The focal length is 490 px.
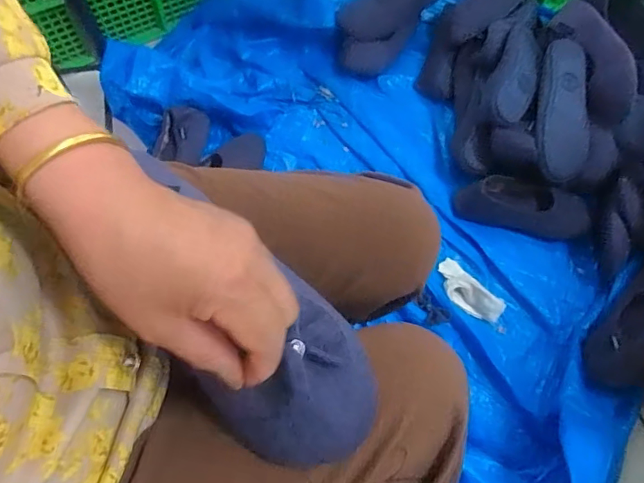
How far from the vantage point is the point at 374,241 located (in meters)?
0.39

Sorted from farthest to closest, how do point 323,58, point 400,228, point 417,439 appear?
1. point 323,58
2. point 400,228
3. point 417,439

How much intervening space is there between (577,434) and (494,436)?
117 millimetres

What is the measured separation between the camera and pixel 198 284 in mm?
224

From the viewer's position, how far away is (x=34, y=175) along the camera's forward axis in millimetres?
226

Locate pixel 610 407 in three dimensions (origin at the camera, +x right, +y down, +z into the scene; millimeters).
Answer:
(434, 249, 739)

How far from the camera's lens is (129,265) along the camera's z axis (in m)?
0.23

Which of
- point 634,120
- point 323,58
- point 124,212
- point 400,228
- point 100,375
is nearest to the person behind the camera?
point 124,212

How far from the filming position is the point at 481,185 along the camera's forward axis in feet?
3.04

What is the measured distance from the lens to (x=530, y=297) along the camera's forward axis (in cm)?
87.8

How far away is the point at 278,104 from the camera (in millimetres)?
994

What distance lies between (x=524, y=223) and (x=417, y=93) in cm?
36.3

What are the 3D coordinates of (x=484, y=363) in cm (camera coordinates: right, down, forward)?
(27.6, 20.8, 83.6)

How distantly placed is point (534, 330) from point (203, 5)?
929 mm

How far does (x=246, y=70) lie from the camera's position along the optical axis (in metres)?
1.03

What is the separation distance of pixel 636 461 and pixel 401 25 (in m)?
0.92

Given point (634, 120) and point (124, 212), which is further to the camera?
point (634, 120)

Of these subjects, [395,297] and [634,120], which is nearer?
[395,297]

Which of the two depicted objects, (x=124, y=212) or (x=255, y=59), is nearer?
(x=124, y=212)

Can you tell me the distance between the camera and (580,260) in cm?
91.5

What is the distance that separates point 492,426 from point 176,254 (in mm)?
700

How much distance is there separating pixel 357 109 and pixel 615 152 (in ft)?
1.57

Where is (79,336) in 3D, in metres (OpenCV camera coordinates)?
(-0.133, 0.052, 0.271)
